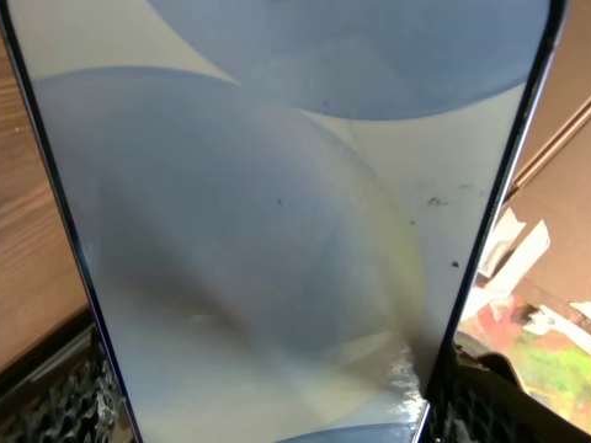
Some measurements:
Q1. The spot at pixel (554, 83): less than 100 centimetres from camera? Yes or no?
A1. Yes

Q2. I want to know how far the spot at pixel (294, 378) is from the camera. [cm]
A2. About 8.9 centimetres

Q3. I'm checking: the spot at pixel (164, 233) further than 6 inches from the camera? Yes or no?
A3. No

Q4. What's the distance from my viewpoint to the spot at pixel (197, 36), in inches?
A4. About 2.1 inches

